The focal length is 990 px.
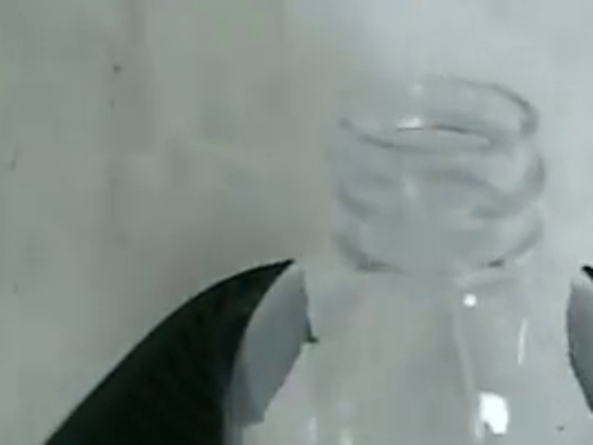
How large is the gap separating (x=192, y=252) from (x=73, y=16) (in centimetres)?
3.8

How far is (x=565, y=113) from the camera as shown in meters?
0.14

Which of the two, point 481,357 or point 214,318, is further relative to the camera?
point 481,357

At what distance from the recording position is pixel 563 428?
0.15m

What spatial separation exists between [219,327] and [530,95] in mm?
58

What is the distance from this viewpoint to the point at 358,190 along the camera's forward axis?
147 millimetres

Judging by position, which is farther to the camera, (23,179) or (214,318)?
(23,179)

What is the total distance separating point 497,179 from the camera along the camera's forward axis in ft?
0.47

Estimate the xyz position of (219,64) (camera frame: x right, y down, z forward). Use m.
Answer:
(-0.011, -0.023, 0.148)

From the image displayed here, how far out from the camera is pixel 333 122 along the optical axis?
14.7 centimetres

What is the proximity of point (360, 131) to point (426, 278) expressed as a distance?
2.4cm

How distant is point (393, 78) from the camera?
5.73 inches

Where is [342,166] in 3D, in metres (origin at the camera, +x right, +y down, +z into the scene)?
(0.007, -0.008, 0.147)

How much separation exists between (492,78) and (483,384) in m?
0.05

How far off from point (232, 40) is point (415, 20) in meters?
0.03

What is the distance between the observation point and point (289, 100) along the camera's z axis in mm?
148

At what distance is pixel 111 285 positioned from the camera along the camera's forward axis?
154mm

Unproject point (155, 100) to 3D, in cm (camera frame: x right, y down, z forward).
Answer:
(-2.0, -1.8, 15.0)

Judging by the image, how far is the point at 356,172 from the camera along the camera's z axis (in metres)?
0.15
